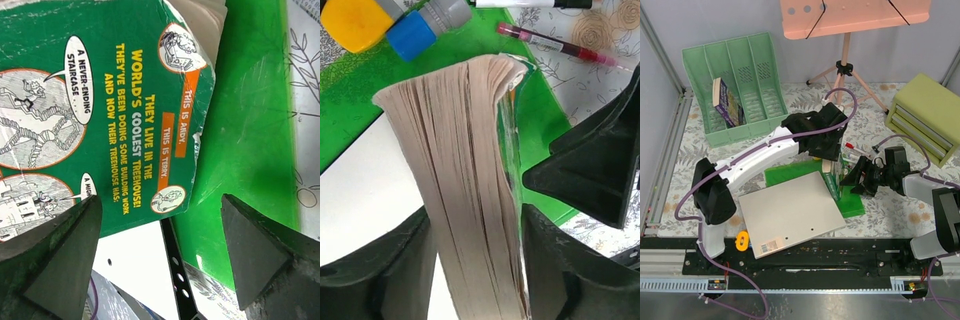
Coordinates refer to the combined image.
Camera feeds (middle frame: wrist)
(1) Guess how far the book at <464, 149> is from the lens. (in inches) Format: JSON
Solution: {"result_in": 4.7}
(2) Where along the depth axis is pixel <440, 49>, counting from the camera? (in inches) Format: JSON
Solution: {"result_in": 11.3}
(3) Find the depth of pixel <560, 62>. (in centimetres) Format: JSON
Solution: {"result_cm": 30.8}
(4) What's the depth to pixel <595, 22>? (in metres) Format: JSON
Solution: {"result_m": 0.303}
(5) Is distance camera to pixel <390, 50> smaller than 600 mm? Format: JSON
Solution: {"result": true}
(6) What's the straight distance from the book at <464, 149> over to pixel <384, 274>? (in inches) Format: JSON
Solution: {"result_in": 2.3}
